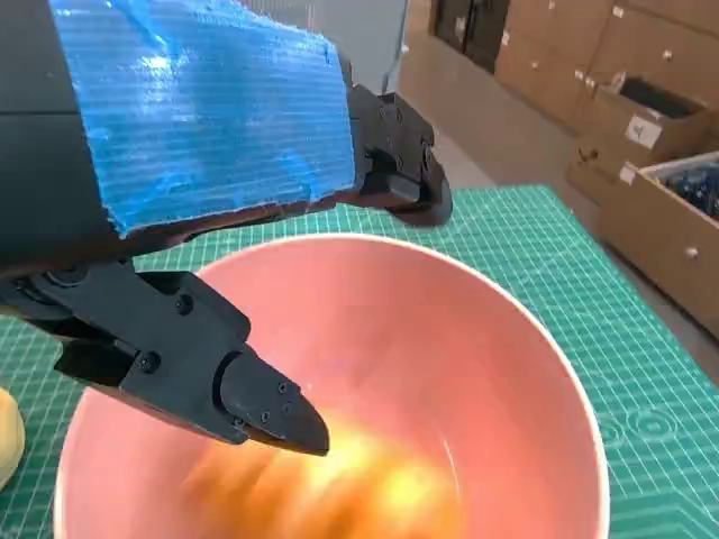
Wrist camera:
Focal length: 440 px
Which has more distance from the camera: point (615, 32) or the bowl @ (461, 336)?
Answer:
point (615, 32)
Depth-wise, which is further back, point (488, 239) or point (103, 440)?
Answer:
point (488, 239)
